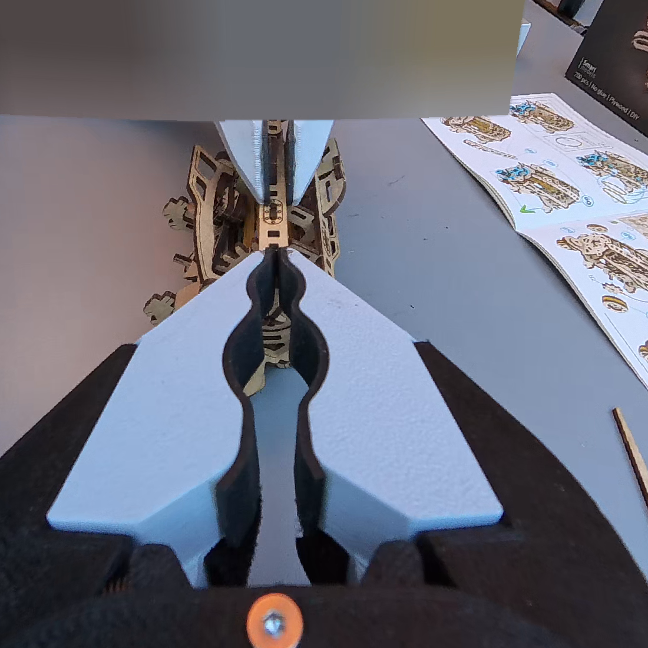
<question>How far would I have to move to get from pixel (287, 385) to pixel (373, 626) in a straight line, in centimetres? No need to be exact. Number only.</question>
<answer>16</answer>
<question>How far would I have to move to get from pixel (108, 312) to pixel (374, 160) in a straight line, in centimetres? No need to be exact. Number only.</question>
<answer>21</answer>
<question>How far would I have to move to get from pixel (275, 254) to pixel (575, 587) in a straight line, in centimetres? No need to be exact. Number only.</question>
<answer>10</answer>
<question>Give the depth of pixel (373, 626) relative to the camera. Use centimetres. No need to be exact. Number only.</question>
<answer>5</answer>
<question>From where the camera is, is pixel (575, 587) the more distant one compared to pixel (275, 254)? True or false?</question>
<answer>False</answer>
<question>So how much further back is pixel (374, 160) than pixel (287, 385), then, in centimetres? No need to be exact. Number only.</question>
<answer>11</answer>
